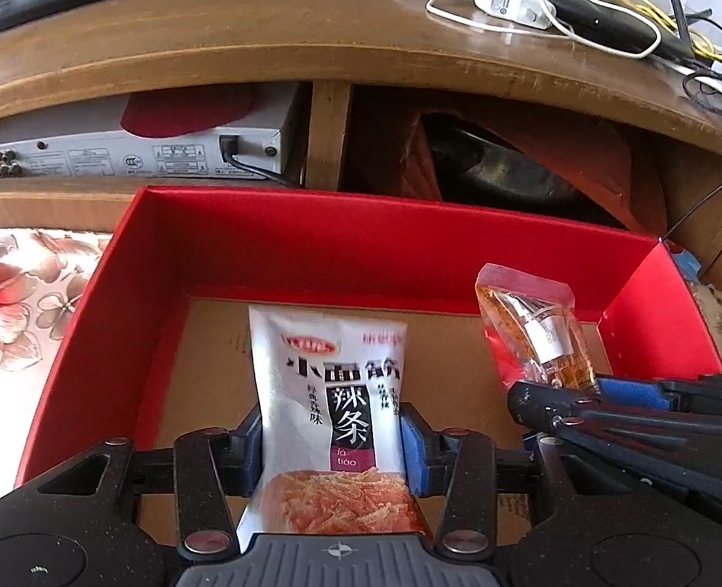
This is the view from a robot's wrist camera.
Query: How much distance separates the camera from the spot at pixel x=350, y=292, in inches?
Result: 9.1 in
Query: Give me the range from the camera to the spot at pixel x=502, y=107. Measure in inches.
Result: 11.7 in
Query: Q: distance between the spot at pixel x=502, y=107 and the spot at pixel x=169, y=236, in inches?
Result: 9.8 in
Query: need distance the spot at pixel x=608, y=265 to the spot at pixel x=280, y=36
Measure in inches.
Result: 8.2 in
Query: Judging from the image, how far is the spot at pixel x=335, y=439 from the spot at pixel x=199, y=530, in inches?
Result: 2.6 in
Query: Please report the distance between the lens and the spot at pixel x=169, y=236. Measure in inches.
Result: 7.9 in
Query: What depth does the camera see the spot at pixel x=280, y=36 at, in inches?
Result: 6.7 in
